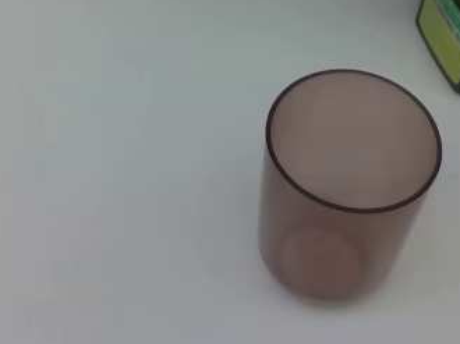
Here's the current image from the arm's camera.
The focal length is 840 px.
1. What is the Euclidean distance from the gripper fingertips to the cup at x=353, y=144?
263 mm.
